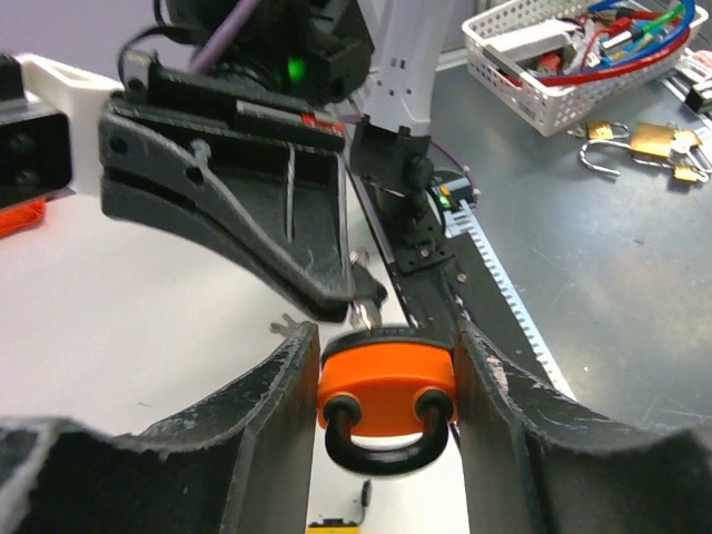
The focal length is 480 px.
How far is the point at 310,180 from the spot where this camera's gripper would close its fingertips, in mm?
102

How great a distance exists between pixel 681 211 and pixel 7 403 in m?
0.841

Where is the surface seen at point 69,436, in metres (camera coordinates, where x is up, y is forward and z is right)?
(-0.013, 0.039, -0.022)

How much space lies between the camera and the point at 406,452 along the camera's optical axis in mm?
124

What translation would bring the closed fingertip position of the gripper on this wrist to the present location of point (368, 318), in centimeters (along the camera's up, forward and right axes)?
(-0.2, 5.1, -0.5)

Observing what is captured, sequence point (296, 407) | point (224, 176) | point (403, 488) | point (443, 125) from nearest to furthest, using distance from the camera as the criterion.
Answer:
point (296, 407) < point (224, 176) < point (403, 488) < point (443, 125)

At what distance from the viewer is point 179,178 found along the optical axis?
0.201 meters

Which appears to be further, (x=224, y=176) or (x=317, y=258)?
(x=224, y=176)

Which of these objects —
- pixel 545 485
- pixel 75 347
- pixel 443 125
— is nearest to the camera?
pixel 545 485

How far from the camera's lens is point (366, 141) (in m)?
0.522

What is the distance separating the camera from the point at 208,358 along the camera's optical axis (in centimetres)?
56.7

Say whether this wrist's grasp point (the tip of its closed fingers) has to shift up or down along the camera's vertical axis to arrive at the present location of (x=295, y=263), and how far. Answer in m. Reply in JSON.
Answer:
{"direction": "up", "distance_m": 0.021}

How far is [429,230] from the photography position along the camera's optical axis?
23.85 inches

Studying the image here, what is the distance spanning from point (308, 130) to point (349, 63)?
128 mm

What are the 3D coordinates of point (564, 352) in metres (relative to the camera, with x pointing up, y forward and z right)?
(-0.093, 0.504, 0.227)

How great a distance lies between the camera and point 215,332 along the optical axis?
1.919 ft

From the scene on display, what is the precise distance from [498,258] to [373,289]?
0.407 m

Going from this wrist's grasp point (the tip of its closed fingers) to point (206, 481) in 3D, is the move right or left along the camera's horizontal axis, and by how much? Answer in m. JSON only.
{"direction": "left", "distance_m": 0.027}

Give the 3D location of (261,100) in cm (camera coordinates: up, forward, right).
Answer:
(7.4, 21.8, -4.1)

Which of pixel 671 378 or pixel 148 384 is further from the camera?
pixel 148 384

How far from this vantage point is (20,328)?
0.627 metres

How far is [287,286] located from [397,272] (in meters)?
0.407

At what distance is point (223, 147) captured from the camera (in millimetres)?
212

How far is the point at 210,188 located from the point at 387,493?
1.225ft

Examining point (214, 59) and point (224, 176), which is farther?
point (214, 59)

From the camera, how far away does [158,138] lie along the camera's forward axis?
0.196 metres

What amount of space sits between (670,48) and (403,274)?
460 millimetres
